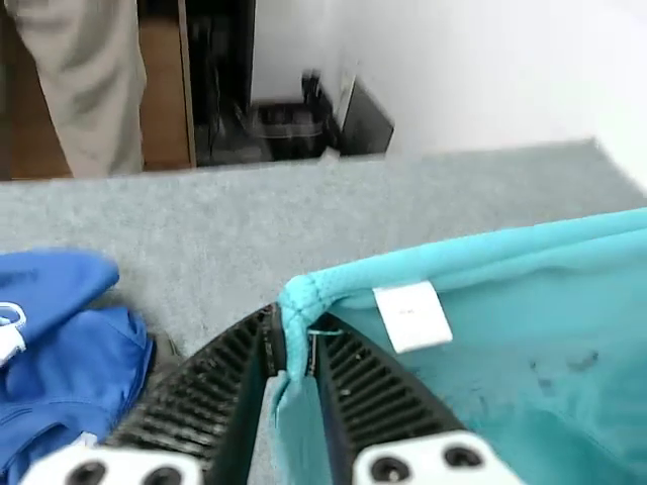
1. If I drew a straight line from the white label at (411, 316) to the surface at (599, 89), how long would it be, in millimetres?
803 mm
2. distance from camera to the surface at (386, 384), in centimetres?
9.5 cm
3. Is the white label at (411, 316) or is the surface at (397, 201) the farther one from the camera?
The surface at (397, 201)
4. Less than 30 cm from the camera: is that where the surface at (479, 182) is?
No
